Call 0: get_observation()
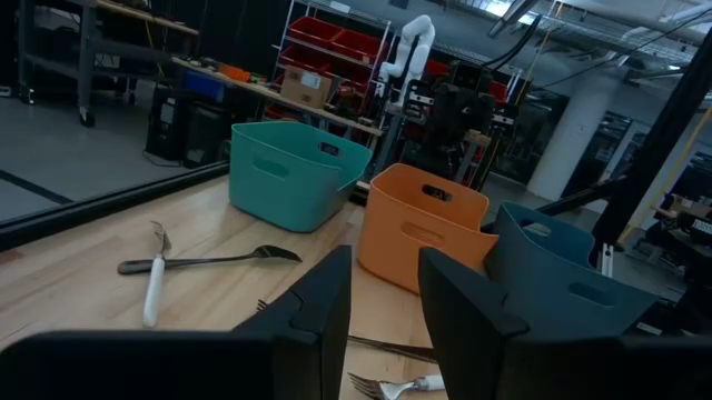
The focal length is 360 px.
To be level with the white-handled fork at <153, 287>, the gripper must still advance 187 millimeters.
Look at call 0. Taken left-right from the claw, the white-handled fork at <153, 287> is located 200 millimeters to the left.
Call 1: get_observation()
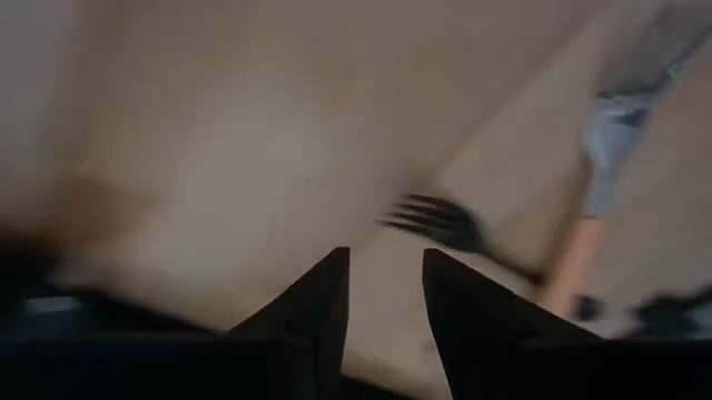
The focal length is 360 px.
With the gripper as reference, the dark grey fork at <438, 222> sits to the right.
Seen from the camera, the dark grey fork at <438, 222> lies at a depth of 181 millimeters.
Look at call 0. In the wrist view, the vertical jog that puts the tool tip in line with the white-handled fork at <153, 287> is 131 millimeters down.
